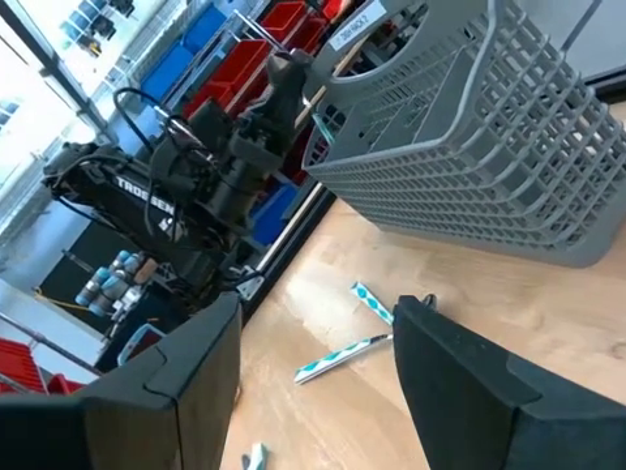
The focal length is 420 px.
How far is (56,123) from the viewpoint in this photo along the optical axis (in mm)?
4088

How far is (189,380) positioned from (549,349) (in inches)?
10.12

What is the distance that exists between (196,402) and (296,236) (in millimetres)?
722

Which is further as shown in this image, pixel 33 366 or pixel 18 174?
pixel 18 174

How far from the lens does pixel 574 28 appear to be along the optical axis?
7.572 ft

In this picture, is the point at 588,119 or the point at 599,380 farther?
the point at 588,119

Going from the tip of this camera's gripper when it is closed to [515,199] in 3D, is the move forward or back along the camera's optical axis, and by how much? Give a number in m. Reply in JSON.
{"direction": "forward", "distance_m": 0.153}

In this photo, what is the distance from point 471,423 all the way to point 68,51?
16.450 ft

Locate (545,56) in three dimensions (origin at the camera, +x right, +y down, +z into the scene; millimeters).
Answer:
(128, -99, 243)

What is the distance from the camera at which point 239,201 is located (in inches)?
20.04

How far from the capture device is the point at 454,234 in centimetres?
38.7

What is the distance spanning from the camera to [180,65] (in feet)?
13.333

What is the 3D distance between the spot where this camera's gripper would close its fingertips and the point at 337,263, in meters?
0.494

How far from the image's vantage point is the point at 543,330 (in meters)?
0.270

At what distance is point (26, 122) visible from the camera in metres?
3.805

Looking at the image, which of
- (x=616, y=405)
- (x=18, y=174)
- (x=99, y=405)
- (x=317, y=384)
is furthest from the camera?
(x=18, y=174)

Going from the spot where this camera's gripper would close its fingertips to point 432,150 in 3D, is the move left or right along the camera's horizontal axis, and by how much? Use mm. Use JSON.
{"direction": "right", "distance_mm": 71}

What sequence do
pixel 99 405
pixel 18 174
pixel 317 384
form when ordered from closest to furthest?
pixel 99 405 < pixel 317 384 < pixel 18 174

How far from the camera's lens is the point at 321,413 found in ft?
1.305

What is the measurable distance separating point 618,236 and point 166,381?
0.299 metres

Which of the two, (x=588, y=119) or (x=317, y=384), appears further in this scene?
(x=317, y=384)

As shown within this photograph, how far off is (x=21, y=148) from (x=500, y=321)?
187.36 inches

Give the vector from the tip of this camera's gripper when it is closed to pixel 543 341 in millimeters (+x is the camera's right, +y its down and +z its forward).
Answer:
(137, 45, 156)

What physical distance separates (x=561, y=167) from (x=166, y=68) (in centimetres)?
440.9

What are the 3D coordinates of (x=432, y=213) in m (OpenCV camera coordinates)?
(0.102, -0.019, 0.373)

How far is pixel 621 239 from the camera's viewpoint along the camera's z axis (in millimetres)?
270

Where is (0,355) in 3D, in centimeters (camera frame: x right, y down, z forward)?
(-120.9, 46.7, 151.4)
